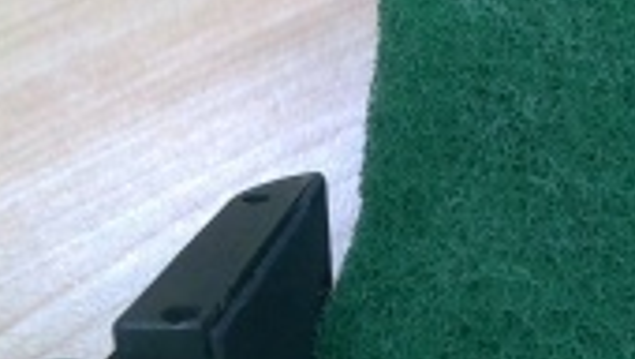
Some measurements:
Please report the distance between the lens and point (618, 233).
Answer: around 0.077 m
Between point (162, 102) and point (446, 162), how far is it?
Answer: around 0.091 m
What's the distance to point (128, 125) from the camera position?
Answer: around 0.164 m
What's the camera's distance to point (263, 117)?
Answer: around 0.158 m
